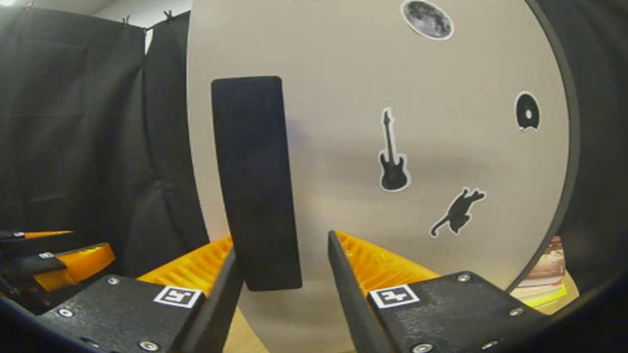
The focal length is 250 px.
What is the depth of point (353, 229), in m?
0.153
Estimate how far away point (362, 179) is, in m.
0.151
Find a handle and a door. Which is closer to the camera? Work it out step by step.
Handle: pixel (254, 185), depth ≈ 12.5 cm
Door: pixel (435, 160), depth ≈ 14.5 cm
Comparison: 12.5 < 14.5
Closer to the camera: handle
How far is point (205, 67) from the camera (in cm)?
15.8
